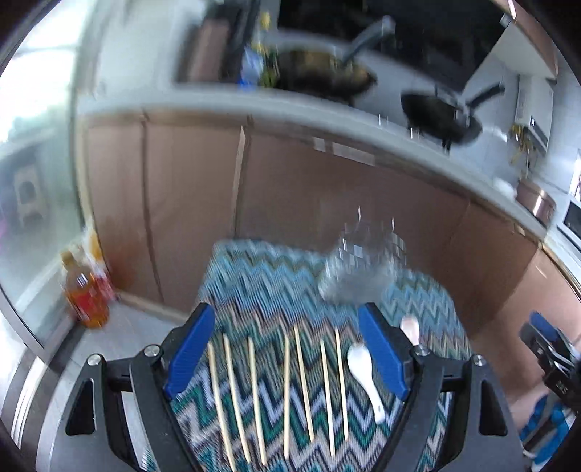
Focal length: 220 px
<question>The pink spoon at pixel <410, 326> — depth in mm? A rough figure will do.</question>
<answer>372 millimeters</answer>
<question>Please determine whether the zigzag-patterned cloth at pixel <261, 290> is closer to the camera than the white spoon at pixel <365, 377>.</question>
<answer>No</answer>
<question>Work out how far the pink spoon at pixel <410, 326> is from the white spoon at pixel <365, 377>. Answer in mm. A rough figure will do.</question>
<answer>156 millimeters</answer>
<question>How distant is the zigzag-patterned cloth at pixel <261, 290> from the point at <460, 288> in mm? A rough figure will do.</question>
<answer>674 millimeters</answer>
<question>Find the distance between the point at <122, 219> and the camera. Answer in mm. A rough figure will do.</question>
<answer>527 millimeters</answer>
